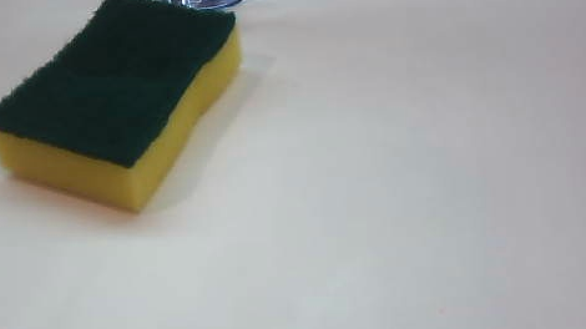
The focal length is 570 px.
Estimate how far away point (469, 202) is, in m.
0.214
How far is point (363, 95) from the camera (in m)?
0.260
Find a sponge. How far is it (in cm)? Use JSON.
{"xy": [117, 95], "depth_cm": 23.5}
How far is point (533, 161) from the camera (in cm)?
22.5
